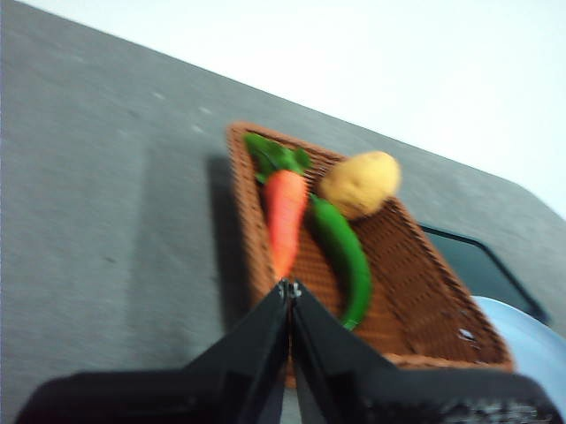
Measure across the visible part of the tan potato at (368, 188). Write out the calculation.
Actual size ≈ 6.4 cm
Endpoints: (343, 160), (382, 205)
Size in pixels = √((382 - 343)² + (205 - 160)²) = 60 px
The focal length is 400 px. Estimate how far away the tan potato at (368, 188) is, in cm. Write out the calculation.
Distance = focal length × actual size / size in pixels = 400 × 6.4 / 60 = 42.7 cm
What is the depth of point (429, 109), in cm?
90.1
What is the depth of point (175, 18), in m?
0.662
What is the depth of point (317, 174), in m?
0.463
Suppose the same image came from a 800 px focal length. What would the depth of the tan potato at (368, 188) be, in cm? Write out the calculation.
Distance = focal length × actual size / size in pixels = 800 × 6.4 / 60 = 85.3 cm
